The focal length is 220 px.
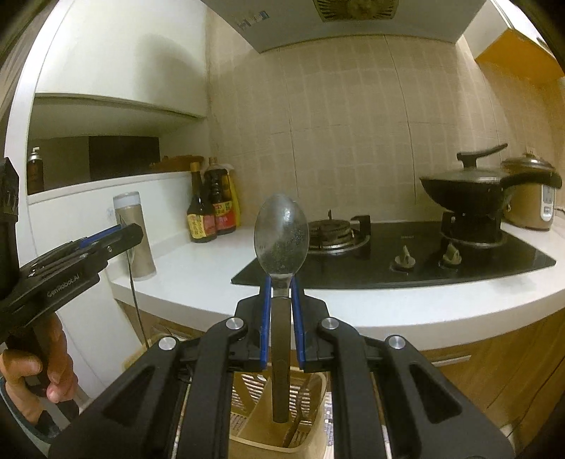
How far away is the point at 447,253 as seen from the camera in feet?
1.012

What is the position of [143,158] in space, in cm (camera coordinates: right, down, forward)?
(-66.4, -34.2, 85.2)

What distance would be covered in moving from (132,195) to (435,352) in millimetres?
620

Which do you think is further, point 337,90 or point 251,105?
point 251,105

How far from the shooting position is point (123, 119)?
547 mm

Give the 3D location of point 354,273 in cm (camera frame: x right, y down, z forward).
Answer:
(12.4, 7.5, 35.4)

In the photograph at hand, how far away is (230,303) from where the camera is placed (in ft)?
1.021

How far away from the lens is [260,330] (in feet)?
0.258

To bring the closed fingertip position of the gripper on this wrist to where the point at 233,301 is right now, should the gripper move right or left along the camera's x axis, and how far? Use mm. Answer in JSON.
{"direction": "left", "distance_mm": 75}

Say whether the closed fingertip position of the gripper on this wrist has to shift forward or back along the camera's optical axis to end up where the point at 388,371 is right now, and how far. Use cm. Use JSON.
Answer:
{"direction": "back", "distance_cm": 7.5}

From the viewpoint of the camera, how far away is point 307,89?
69.3cm

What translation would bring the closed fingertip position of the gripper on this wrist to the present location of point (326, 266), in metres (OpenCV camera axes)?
(0.084, 0.033, 0.269)

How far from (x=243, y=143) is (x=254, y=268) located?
1.936 feet

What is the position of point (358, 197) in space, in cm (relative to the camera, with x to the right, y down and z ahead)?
(27.7, -11.4, 74.0)

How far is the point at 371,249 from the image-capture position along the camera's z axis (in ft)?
1.470

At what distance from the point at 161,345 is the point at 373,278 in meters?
0.328

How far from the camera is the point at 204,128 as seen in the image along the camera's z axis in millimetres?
834

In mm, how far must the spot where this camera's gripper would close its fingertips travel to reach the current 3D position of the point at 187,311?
261

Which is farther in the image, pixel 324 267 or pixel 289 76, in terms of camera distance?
pixel 289 76

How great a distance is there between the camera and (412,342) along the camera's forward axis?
20.8 cm

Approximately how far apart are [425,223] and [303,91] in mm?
640

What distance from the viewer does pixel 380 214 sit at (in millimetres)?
729

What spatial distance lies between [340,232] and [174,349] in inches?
18.49

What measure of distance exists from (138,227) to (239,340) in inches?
5.51

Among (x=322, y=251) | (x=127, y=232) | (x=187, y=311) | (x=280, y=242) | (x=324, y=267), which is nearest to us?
(x=280, y=242)

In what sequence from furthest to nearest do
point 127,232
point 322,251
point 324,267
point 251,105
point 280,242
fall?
1. point 251,105
2. point 322,251
3. point 324,267
4. point 127,232
5. point 280,242

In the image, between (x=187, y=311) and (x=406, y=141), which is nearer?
(x=187, y=311)
